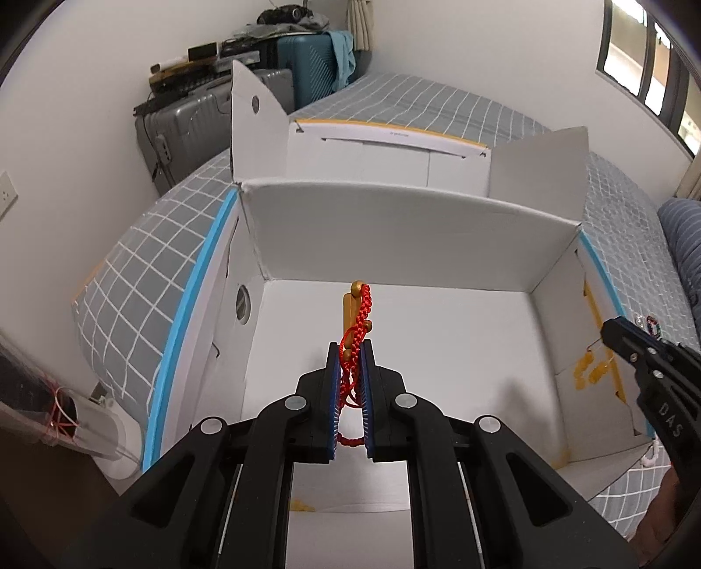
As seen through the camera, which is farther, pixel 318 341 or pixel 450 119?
pixel 450 119

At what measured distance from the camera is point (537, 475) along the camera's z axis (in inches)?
1.61

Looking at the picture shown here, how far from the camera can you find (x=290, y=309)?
26.2cm

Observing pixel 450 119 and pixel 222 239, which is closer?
pixel 222 239

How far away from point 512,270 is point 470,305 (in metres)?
0.064

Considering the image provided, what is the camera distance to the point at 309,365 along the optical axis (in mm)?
231

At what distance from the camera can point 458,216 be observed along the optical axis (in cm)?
20.8

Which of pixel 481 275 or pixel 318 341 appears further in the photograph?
pixel 481 275

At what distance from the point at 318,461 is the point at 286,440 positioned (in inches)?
0.43

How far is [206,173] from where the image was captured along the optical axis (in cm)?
40.6

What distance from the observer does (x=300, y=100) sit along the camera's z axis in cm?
72.8

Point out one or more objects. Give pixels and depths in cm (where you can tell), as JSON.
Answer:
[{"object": "red braided cord bracelet", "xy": [359, 319]}, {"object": "open white box", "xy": [416, 244], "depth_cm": 23.7}]

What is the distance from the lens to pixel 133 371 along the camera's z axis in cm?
21.1

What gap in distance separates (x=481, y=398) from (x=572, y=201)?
0.767 ft

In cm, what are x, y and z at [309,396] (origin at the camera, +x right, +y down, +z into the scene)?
(-1.2, 3.5, 8.1)

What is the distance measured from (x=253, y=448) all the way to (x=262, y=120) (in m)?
0.285

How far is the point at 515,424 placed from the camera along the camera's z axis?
0.650 feet

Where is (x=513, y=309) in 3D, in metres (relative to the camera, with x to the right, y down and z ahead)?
(0.197, 0.026, 0.277)
